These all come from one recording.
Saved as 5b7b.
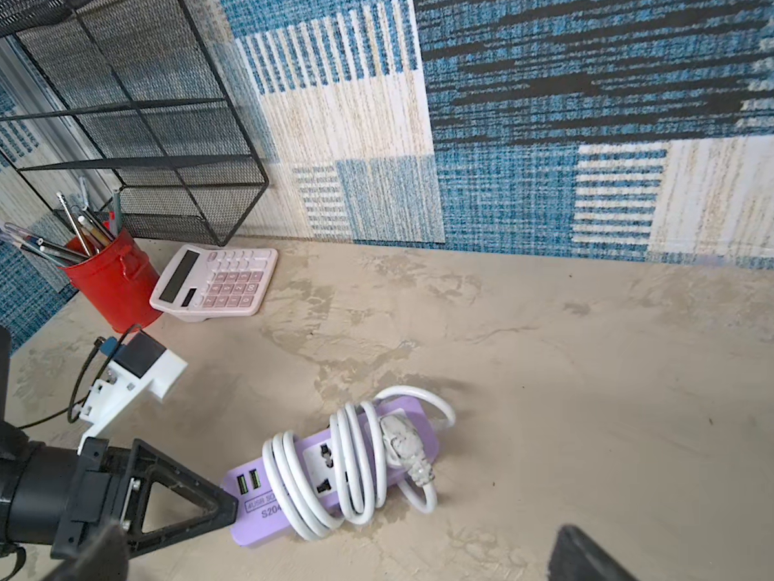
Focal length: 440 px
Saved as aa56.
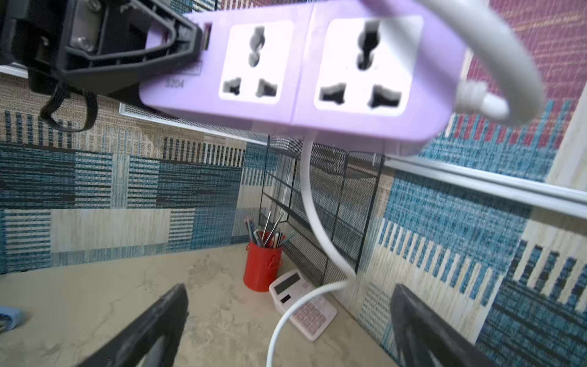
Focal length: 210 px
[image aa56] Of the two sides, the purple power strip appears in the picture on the right.
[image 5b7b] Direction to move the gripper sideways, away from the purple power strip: right.
